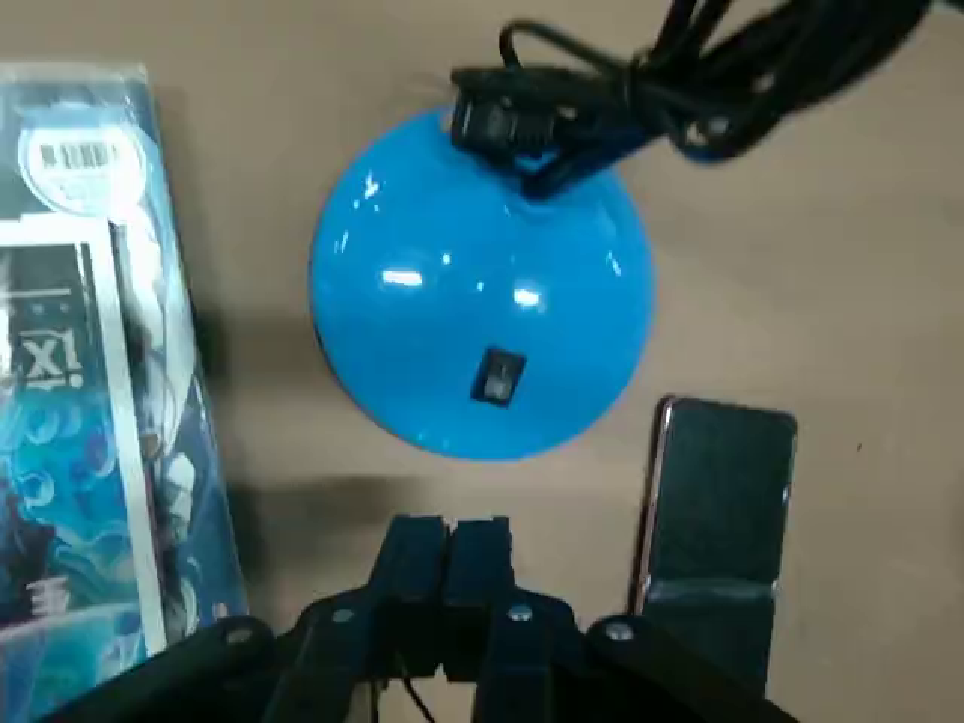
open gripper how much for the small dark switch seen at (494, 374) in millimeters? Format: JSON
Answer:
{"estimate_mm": 15}
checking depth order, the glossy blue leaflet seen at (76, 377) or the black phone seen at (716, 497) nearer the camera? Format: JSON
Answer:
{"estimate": "glossy blue leaflet"}
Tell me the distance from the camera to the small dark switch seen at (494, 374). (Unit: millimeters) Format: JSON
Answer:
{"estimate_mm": 199}
